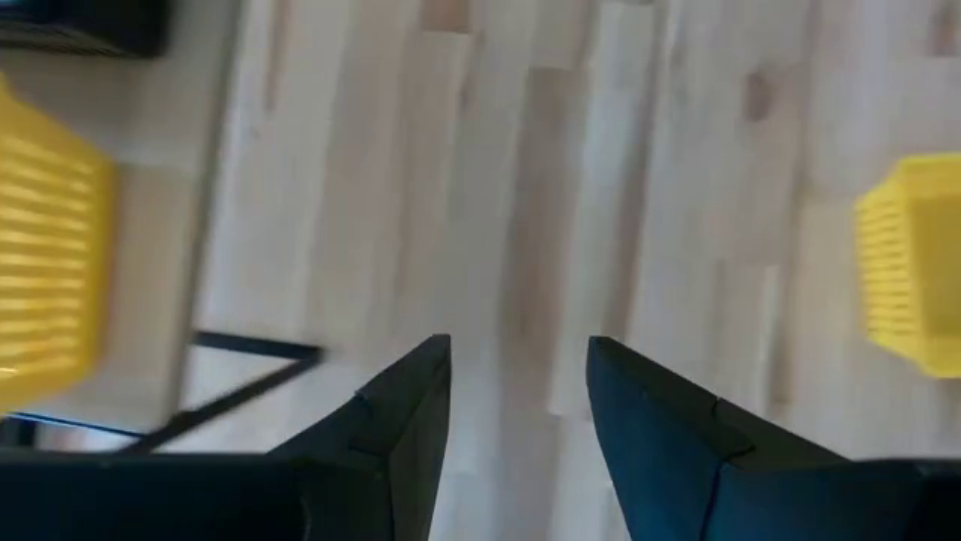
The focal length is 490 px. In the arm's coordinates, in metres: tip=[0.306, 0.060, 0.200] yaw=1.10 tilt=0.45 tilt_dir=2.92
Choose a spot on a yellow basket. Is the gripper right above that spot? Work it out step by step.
Yellow basket: at (54, 170)
Going straight down, the gripper lands at: (540, 332)
Offset right in the picture ≈ -0.164 m
Offset up in the picture ≈ 0.061 m
Picture right, in the arm's axes = (cos(yaw), sin(yaw)) = (cos(1.10), sin(1.10)) = (0.454, 0.891)
Picture up, in the arm's axes = (-sin(yaw), cos(yaw)) = (-0.891, 0.454)
Move = offset right × picture right + offset up × picture up = -0.164 × (0.454, 0.891) + 0.061 × (-0.891, 0.454) = (-0.129, -0.118) m
New position = tip + move = (0.306, 0.060) + (-0.129, -0.118) = (0.177, -0.058) m
Distance to move = √((-0.129)² + (-0.118)²) = 0.175 m
Lined up (within 0.02 m)? 0.175 ≥ 0.02, so no
